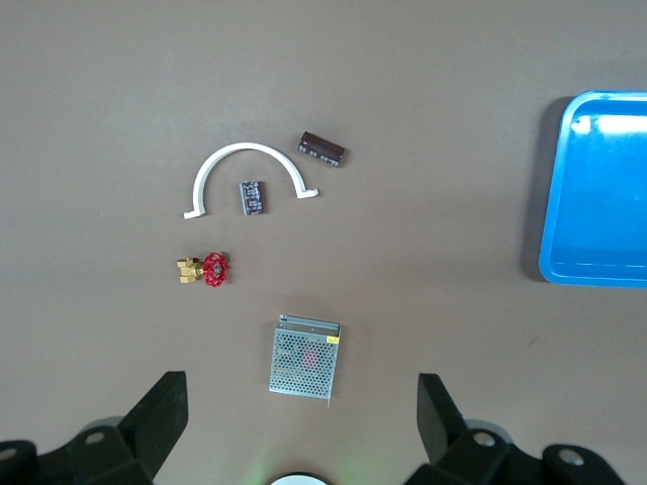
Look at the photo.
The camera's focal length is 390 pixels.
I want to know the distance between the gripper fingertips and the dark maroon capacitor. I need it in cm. 43.0
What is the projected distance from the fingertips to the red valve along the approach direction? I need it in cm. 42.0
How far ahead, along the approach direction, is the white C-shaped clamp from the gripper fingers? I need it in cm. 40.5
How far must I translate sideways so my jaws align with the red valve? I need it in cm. 15.7 left
